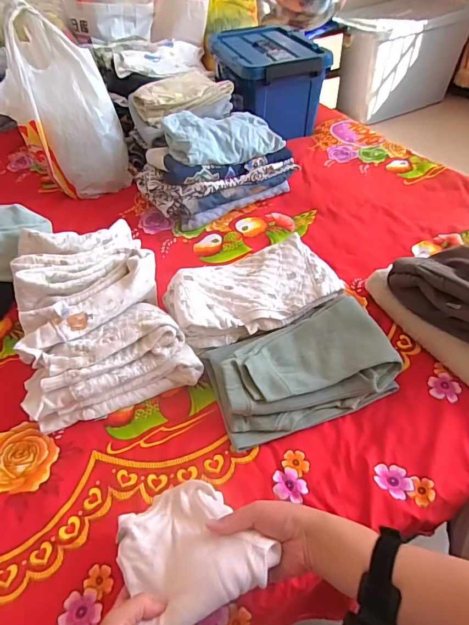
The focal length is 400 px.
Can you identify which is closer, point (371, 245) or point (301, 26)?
point (371, 245)

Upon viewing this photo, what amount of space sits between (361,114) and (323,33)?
488mm

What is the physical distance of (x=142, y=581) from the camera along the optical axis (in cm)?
44.3

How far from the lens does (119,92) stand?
3.810ft

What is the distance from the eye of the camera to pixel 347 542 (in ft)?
1.332

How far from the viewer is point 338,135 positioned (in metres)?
1.270

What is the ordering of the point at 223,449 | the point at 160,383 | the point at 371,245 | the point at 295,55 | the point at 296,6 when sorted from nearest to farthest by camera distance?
the point at 223,449
the point at 160,383
the point at 371,245
the point at 295,55
the point at 296,6

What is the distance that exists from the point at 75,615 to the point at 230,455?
265mm

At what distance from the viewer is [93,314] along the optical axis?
66.2 centimetres

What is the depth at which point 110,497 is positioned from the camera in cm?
57.9

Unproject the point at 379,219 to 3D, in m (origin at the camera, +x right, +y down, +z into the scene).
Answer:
(0.340, -0.218, 0.949)

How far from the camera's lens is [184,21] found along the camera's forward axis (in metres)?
1.530

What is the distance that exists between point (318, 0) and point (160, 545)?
206.1 cm

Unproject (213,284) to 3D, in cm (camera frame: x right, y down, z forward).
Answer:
(-3.8, -5.1, 72.9)

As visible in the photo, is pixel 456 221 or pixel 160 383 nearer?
pixel 160 383

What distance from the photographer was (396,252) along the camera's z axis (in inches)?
33.86

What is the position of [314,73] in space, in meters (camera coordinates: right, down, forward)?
(0.224, -0.669, 1.133)

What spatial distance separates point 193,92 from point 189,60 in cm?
24.6

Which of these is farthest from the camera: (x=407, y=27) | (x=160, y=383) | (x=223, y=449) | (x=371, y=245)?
(x=407, y=27)

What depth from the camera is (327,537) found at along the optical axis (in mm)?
415

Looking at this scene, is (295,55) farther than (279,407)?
Yes

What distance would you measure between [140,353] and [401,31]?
2.052m

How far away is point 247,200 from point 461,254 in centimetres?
51.6
